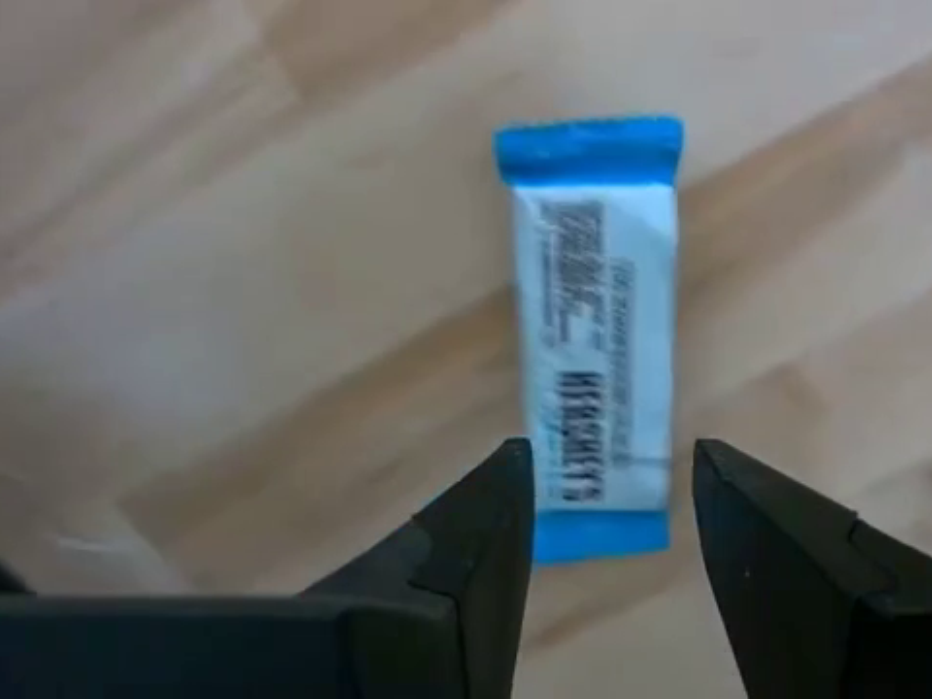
- How broad is the blue-and-white candy bar?
- 3cm.
- The blue-and-white candy bar: how long?
- 9cm.
